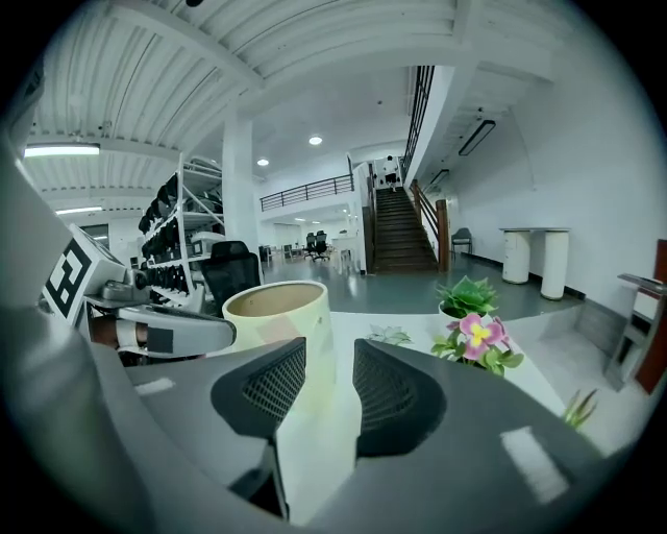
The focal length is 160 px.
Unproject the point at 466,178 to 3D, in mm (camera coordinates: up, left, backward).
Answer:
(1776, -2855, -2505)

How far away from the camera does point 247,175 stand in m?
1.396

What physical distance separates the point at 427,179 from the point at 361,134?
9.196ft

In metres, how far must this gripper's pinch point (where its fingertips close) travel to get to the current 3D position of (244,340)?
0.134

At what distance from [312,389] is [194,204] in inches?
69.33

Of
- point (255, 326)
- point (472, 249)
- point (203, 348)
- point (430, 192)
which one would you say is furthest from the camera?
point (430, 192)

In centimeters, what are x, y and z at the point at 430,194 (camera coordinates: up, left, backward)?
(203.6, -296.5, -405.3)

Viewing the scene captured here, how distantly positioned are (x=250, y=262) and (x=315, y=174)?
5.424 metres

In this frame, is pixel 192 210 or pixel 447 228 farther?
pixel 447 228

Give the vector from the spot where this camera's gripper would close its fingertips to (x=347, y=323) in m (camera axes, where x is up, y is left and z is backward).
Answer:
(-0.136, -0.055, -0.359)

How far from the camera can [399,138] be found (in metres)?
4.115

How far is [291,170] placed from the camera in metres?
5.738

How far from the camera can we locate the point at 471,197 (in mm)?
2495

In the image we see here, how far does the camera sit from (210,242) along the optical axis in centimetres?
128.2

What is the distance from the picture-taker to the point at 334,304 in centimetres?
193.7

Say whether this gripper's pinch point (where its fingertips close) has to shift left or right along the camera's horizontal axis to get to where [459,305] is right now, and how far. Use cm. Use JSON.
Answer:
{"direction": "right", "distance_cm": 24.1}

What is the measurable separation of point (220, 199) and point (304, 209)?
450.1 centimetres

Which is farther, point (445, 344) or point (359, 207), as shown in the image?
point (359, 207)

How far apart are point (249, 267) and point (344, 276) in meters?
1.991

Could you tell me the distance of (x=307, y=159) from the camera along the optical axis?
5.481 meters

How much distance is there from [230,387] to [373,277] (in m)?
2.803

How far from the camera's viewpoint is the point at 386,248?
316.9cm

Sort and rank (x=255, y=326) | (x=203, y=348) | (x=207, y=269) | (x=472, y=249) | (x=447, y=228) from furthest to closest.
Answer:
(x=472, y=249) > (x=447, y=228) > (x=207, y=269) > (x=255, y=326) > (x=203, y=348)

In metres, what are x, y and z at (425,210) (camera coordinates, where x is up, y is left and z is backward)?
(1.254, -2.247, -3.349)

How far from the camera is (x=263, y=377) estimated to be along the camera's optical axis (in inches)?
2.38

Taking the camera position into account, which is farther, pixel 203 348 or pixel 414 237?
pixel 414 237

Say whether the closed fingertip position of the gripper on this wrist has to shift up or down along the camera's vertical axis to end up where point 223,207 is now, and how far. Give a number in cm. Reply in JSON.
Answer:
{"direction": "up", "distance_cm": 61.1}
